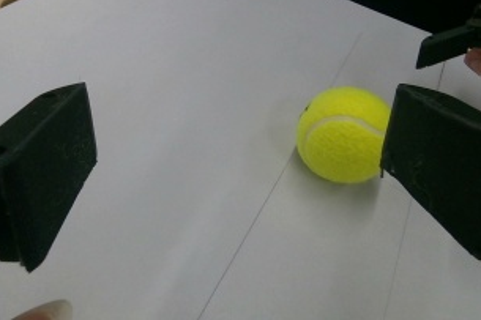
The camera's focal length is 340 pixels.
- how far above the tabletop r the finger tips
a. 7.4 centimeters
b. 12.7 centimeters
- b
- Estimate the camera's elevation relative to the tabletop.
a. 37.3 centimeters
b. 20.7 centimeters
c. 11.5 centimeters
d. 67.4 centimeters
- b
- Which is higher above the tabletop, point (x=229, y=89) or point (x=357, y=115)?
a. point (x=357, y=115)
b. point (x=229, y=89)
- a
